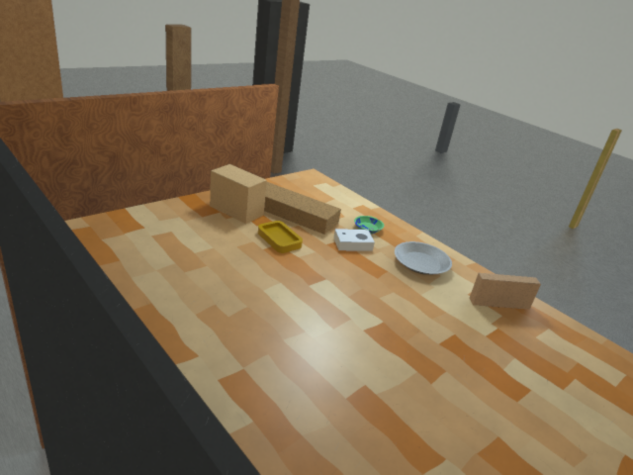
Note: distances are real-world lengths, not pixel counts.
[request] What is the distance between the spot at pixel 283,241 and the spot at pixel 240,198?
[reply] 4.9 inches
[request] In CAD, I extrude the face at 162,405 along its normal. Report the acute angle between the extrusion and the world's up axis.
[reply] 90 degrees
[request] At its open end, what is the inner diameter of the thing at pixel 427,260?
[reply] 4.0 inches
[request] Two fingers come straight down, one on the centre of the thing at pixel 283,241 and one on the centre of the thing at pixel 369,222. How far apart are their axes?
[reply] 7.8 inches
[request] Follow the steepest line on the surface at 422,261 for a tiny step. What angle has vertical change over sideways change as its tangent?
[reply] 0 degrees
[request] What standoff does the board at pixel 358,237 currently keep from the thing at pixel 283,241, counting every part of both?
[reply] 2.7 inches
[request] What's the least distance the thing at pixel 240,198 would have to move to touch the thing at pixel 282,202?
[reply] 0.3 inches
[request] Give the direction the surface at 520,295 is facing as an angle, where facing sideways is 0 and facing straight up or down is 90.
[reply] 0 degrees
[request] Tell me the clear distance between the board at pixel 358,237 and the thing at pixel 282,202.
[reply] 0.7 inches
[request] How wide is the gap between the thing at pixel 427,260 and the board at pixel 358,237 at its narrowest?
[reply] 1.6 inches
